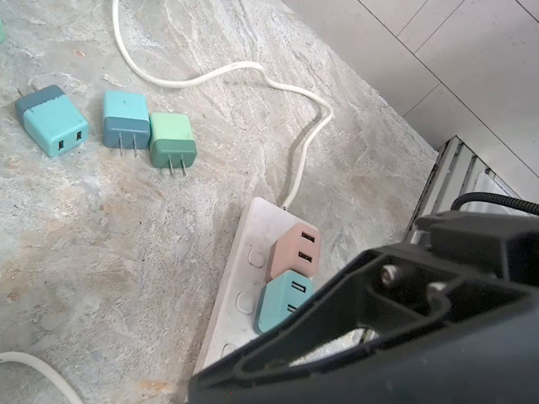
How wide must the gripper open to fit around the blue square socket block @ (127,116) in centimeters? No need to be exact. Say it as you would aloud. four centimetres
need distance the blue cube socket @ (50,119) to the white power strip @ (267,221)
Give it in centimeters. No need to be exact. Say it as you would aloud. twenty-one centimetres
I need to know which of the teal plug @ (288,291) and the blue square socket block @ (127,116) is farther from the camera. the blue square socket block
I'd like to know the distance between the blue square socket block @ (127,116) and the teal plug @ (288,291). Give it in centimeters. No need to be exact. Say it as you would aloud. twenty-one centimetres
